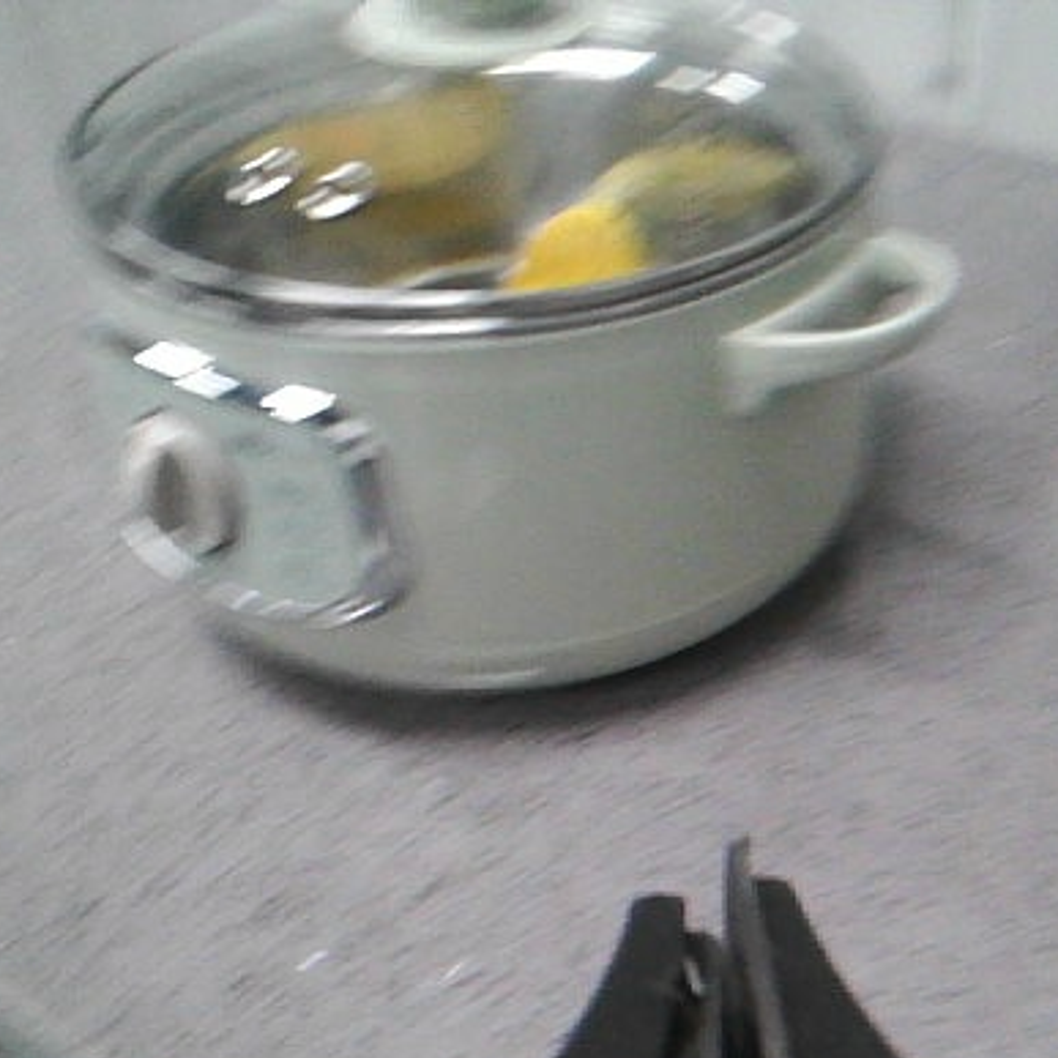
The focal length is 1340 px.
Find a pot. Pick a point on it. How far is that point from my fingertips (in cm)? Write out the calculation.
Where the fingertips would meet: at (726, 993), depth ≈ 11.7 cm
Pot: at (501, 302), depth ≈ 32.7 cm
Ahead = object depth - fingertip depth = 32.7 - 11.7 = 21.0 cm
Right of the fingertips ≈ -4.9 cm
Down from the fingertips ≈ -11.0 cm
Distance = sqrt(ahead^2 + right^2 + down^2) = sqrt(21.0^2 + (-4.9)^2 + (-11.0)^2) = 24.2 cm
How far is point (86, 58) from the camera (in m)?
0.902
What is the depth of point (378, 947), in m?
0.354
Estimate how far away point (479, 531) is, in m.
0.359
